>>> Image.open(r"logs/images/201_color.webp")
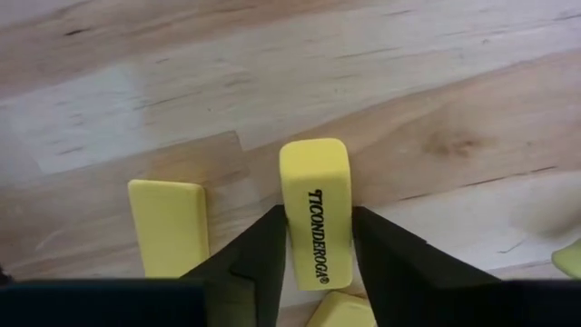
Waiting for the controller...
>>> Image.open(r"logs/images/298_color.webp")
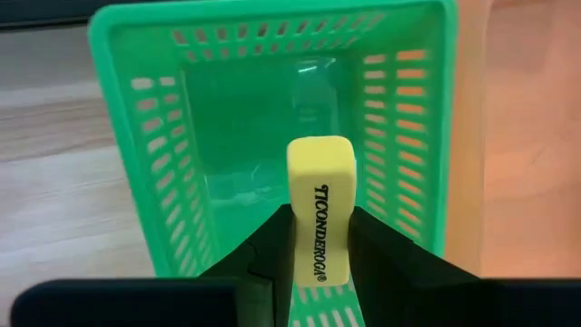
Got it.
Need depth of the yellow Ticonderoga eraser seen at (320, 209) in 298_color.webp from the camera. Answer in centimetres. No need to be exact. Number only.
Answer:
9
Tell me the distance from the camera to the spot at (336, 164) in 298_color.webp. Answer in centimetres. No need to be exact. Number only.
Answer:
9
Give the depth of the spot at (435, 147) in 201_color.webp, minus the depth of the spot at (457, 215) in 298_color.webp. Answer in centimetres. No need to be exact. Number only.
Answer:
-9
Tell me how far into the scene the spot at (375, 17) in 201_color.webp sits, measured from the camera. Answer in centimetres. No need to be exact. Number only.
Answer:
8
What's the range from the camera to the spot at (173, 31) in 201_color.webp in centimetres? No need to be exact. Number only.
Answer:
8
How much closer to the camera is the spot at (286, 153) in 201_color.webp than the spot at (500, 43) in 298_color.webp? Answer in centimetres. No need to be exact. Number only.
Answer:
7
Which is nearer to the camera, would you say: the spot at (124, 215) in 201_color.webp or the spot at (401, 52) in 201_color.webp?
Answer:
spot at (401, 52) in 201_color.webp
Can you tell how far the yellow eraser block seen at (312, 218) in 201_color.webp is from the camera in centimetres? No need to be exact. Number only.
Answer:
10
